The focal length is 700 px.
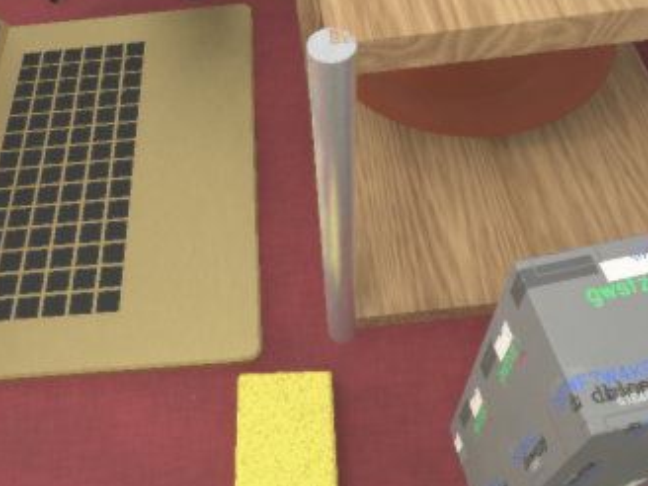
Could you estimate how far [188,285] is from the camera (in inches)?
18.91

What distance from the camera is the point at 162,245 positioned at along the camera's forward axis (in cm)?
49.7

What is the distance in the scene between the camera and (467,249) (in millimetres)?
482

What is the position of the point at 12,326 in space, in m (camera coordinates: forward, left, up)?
(0.468, 0.212, -0.057)

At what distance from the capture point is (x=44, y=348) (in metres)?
0.460

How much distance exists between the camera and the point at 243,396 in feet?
1.391

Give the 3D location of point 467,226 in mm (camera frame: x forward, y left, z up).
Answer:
(491, -98, 13)

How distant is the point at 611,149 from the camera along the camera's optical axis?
1.707 feet

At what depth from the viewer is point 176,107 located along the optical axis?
563 millimetres

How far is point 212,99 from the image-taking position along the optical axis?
56.6cm

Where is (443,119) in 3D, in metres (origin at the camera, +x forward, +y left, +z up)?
(0.522, -0.089, 0.093)

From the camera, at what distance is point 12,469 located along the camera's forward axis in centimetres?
43.4
